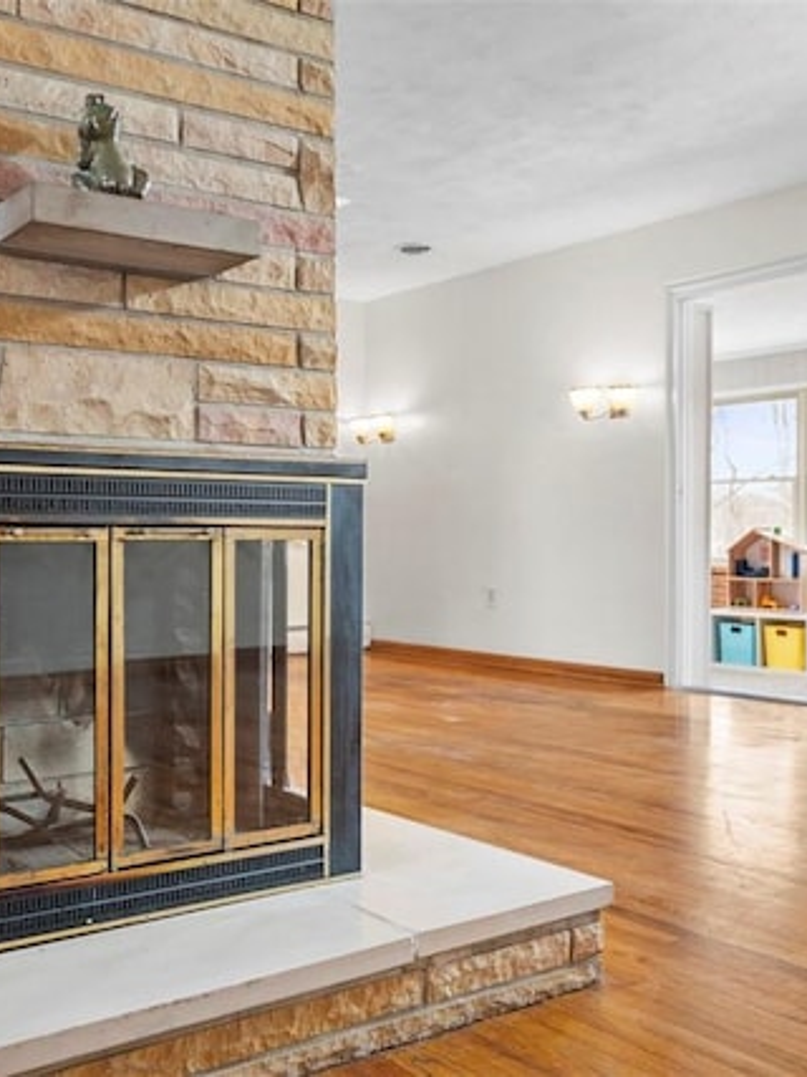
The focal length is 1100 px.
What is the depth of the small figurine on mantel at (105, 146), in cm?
178.1
